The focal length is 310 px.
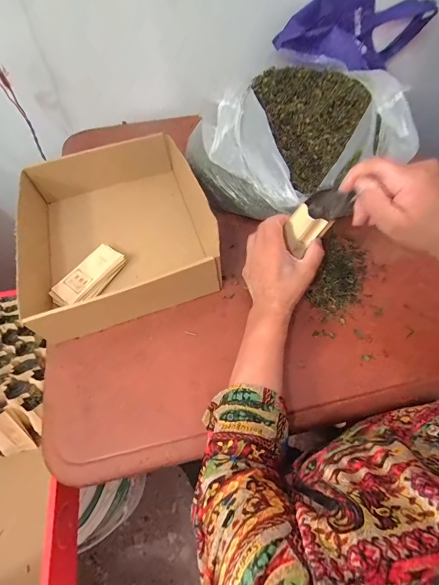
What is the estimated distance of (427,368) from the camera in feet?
1.368

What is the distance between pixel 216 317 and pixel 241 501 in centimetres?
25.0

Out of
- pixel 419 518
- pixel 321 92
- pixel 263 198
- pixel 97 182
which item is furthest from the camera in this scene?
pixel 97 182

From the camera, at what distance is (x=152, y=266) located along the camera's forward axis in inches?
20.33

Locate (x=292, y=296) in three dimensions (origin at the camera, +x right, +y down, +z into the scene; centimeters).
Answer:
(9.3, 0.5, 39.4)

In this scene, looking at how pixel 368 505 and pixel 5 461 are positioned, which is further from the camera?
pixel 5 461

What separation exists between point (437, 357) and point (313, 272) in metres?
0.218

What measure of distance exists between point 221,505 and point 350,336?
10.81 inches

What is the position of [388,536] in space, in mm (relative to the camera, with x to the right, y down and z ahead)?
(94, 137, 174)

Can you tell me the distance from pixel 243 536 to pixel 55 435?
0.289m

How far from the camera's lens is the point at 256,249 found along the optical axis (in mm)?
415

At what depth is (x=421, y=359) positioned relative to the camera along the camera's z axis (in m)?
0.424

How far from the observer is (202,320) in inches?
18.29

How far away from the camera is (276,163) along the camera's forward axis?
44.9cm

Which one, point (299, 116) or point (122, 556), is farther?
point (122, 556)

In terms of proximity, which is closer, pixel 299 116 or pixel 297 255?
pixel 297 255

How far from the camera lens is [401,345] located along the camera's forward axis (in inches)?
17.08

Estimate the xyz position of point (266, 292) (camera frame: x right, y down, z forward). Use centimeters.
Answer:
(6.0, 0.0, 39.6)

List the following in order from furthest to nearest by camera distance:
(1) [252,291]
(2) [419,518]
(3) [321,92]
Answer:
(3) [321,92], (1) [252,291], (2) [419,518]

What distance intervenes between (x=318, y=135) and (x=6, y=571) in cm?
85.2

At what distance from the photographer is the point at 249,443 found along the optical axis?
317mm

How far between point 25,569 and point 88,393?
287mm

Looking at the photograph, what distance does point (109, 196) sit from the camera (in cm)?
57.6
